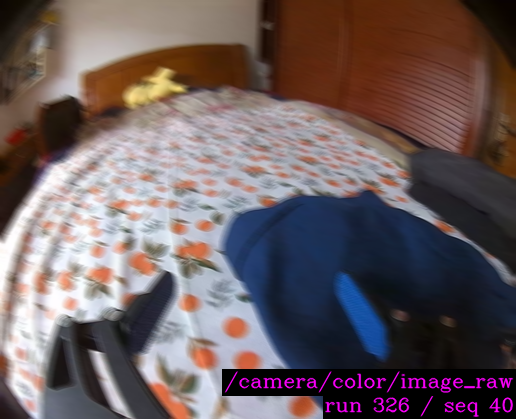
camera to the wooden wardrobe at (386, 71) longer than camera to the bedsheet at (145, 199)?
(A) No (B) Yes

B

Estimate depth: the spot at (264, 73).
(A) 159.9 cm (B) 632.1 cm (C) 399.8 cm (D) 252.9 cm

A

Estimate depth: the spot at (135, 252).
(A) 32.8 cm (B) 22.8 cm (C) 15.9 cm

B

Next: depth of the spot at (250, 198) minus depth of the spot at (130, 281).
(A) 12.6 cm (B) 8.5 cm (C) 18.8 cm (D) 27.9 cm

A

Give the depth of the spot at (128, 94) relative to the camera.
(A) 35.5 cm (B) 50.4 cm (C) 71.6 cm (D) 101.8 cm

D

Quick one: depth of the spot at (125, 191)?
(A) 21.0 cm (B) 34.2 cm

B

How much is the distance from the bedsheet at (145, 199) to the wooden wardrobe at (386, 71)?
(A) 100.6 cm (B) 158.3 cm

A

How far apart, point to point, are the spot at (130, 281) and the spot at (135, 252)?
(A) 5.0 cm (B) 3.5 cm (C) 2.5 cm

A

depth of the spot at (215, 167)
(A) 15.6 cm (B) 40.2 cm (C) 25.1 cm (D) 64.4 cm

B

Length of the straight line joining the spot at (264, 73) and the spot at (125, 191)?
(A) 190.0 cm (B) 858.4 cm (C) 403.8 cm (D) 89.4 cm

A

